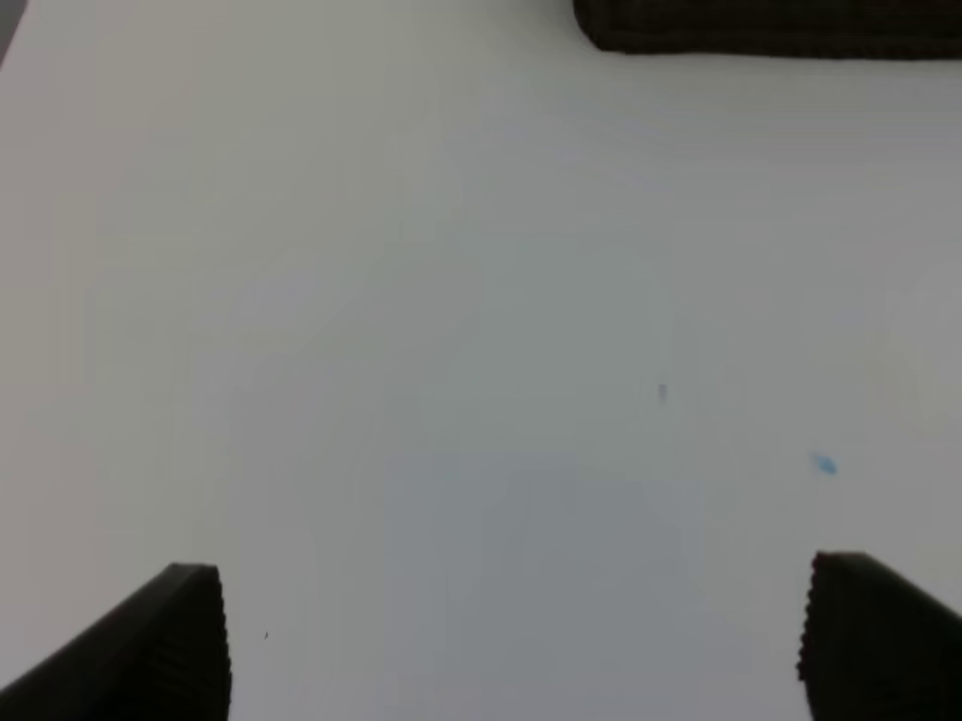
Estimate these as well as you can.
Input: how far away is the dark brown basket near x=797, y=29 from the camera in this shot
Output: I'd say 47.5 cm.
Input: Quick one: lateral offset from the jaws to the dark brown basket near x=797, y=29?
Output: 15.8 cm to the right.
